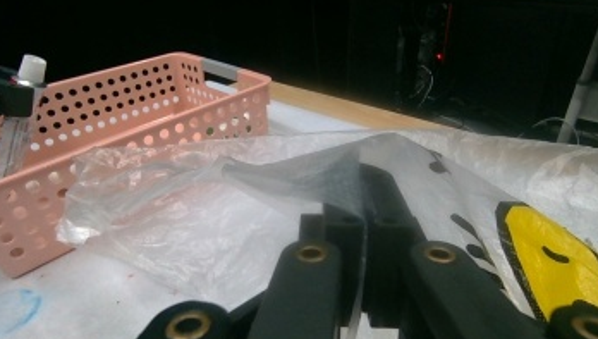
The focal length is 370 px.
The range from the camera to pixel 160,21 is 125.5 centimeters.
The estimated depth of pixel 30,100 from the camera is 28.2 centimeters.
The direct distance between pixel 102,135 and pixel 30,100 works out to 21.7 centimeters.
